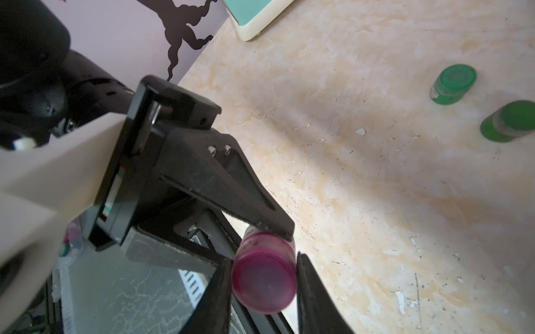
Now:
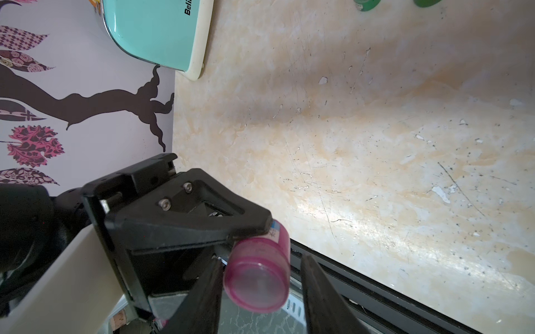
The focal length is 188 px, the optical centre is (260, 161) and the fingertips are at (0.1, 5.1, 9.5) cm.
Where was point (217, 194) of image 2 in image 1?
[250, 176]
